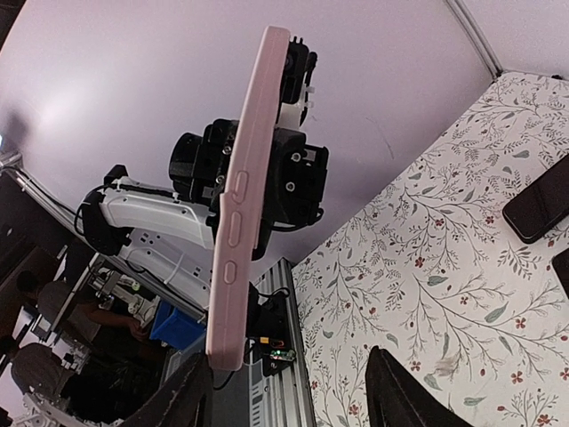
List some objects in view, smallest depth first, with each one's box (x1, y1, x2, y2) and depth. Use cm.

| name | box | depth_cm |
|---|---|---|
| black smartphone | [502, 156, 569, 244] | 29.4 |
| blue plastic bin | [150, 301, 205, 350] | 79.0 |

